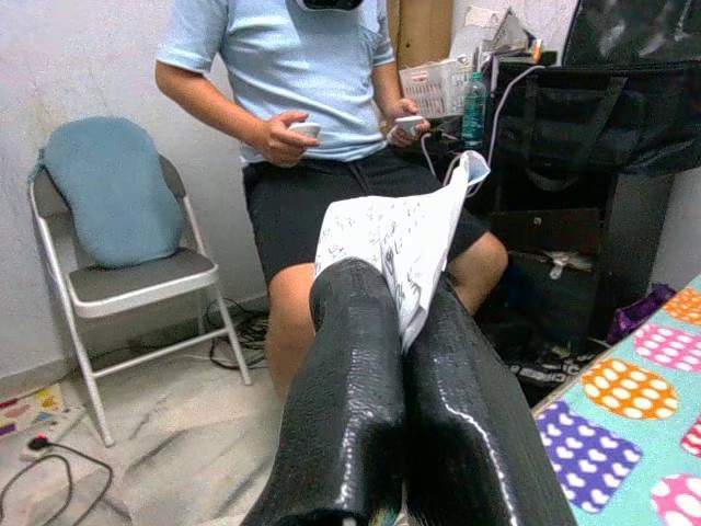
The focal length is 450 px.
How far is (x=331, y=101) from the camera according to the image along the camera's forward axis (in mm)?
947

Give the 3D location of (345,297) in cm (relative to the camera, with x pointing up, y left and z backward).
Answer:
(-0.6, 0.1, -7.4)

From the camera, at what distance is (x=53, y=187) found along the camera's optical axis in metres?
1.24

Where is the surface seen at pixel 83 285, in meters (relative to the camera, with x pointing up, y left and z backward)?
(-0.069, 0.703, -1.182)

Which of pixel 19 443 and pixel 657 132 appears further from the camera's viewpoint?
pixel 19 443

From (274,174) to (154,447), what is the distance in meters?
0.78

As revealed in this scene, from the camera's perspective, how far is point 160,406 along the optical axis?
129.1 centimetres

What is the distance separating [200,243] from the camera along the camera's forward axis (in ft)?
4.62

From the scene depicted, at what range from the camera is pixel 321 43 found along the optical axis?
930mm

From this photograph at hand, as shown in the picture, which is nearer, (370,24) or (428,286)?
(428,286)

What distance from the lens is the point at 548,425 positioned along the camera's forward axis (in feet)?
1.88

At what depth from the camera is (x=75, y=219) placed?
124.1 cm

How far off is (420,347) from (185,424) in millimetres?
1314

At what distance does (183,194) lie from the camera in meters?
1.40

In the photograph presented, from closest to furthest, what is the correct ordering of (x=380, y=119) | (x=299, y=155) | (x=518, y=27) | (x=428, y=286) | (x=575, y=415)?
(x=428, y=286) < (x=575, y=415) < (x=299, y=155) < (x=380, y=119) < (x=518, y=27)

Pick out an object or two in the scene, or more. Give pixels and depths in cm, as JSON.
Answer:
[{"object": "crumpled white paper", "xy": [397, 244], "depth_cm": 8.9}]

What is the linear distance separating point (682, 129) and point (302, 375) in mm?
1101

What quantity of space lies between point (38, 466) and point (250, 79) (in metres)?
1.06
